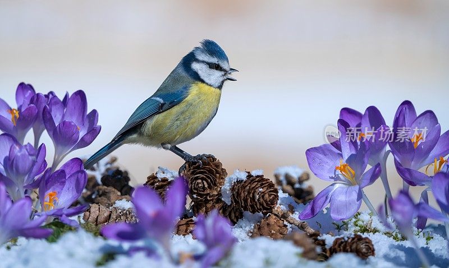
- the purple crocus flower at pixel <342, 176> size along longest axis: 2 inches
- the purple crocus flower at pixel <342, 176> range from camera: 18 inches
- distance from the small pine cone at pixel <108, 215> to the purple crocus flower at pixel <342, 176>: 5 inches
